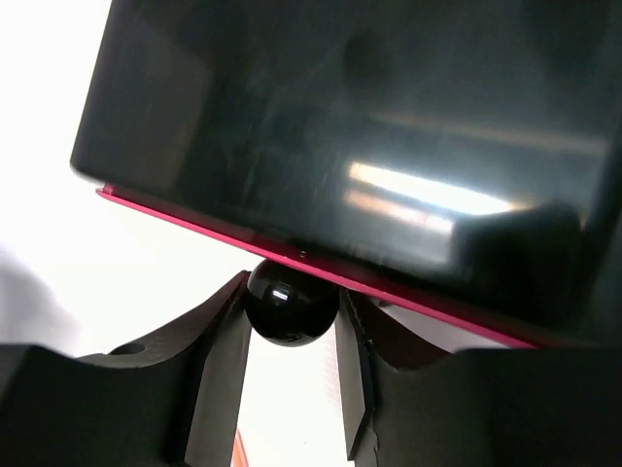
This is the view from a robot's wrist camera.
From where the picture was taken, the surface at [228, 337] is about 100 millimeters away.
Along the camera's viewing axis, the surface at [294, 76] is 92 millimeters out.
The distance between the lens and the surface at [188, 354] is 73 millimeters.
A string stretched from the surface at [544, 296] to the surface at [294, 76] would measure 73 millimeters.
